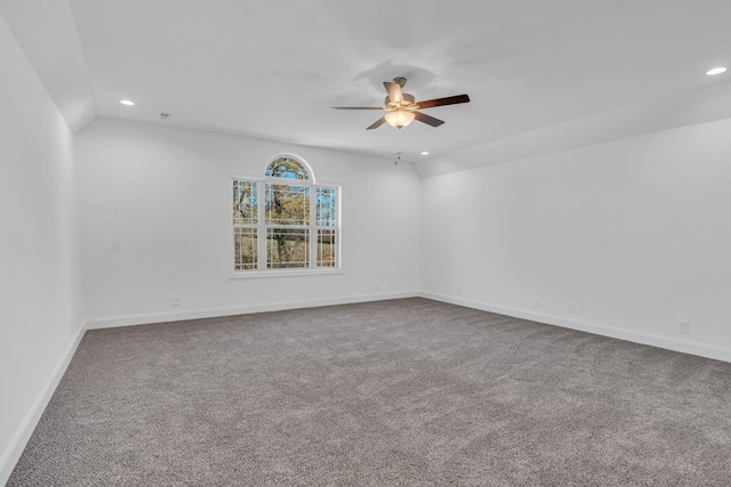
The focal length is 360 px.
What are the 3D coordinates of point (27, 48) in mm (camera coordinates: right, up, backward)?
(-2207, 1277, -2361)

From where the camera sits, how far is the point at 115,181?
4578 millimetres

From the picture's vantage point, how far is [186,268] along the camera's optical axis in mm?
5016

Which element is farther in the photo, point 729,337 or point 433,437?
point 729,337

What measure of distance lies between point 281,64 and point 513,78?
6.67 ft

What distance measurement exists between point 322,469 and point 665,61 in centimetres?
381

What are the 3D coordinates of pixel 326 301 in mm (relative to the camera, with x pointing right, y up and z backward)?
(-670, -991, -6141)

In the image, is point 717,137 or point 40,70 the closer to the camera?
point 40,70

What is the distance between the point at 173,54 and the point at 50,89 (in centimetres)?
119

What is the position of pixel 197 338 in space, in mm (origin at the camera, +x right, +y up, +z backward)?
(-1952, -1099, -4184)

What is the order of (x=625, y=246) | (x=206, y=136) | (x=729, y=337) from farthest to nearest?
(x=206, y=136) > (x=625, y=246) > (x=729, y=337)

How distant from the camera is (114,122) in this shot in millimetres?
4539

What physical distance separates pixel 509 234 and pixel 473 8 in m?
3.90

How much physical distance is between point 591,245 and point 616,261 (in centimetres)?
34

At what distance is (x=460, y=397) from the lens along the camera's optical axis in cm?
272

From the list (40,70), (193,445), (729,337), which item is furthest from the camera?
(729,337)

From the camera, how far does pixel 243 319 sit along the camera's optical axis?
507cm

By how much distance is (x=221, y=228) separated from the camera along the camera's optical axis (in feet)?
17.2

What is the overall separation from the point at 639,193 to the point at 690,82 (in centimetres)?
129

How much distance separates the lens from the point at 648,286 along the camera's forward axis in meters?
4.10

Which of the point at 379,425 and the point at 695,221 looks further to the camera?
the point at 695,221

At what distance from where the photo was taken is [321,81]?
3330 mm

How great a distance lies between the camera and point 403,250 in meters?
7.00
